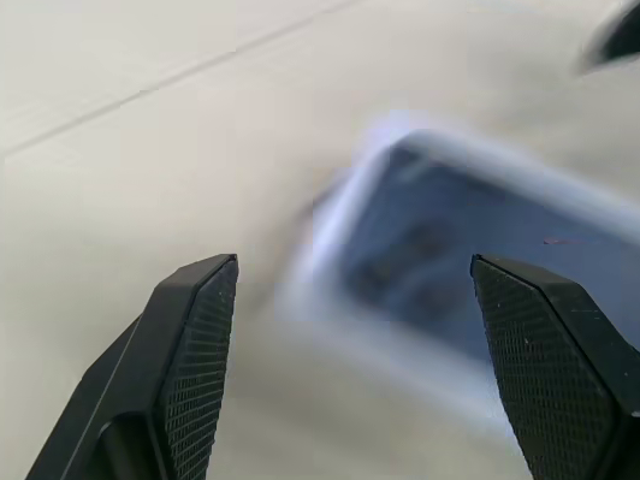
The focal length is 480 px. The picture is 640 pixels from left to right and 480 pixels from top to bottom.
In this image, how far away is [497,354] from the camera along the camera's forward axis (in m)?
0.09

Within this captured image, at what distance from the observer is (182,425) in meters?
0.07

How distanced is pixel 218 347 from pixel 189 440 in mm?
19

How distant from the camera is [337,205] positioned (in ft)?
0.66

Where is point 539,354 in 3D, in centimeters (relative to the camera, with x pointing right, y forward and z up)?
(3.4, 7.4, -1.8)

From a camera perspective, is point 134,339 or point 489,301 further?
point 489,301

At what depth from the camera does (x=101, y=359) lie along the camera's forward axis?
0.213 feet

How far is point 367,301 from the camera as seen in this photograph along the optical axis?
0.560 ft

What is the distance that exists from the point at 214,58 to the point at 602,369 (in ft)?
0.84

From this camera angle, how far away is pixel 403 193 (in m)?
0.21

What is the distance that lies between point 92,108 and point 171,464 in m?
0.21

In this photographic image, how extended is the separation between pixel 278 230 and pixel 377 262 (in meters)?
0.04

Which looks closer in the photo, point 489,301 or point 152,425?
point 152,425

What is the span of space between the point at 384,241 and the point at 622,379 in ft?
0.43

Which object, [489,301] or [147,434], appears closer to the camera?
[147,434]

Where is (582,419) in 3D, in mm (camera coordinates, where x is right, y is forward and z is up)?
(35, 63, -24)

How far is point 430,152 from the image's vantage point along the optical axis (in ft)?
0.74

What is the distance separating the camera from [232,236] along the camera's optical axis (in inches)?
7.31

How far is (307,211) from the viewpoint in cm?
19.8

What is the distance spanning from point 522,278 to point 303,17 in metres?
0.28

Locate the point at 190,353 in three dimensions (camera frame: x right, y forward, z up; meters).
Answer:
(-0.019, 0.068, -0.016)
